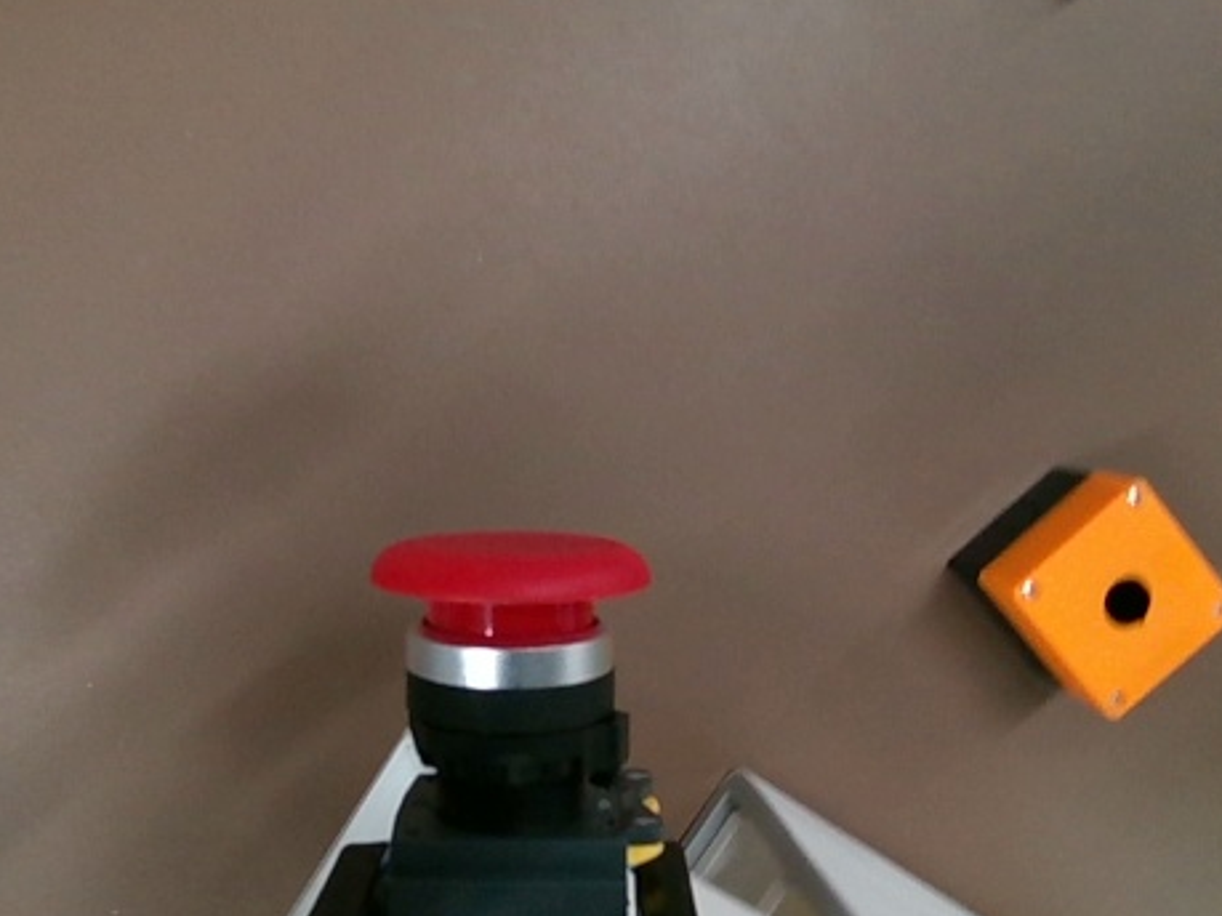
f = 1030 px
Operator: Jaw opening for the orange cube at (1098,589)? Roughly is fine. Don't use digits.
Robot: eight centimetres
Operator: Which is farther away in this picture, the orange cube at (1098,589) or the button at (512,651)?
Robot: the orange cube
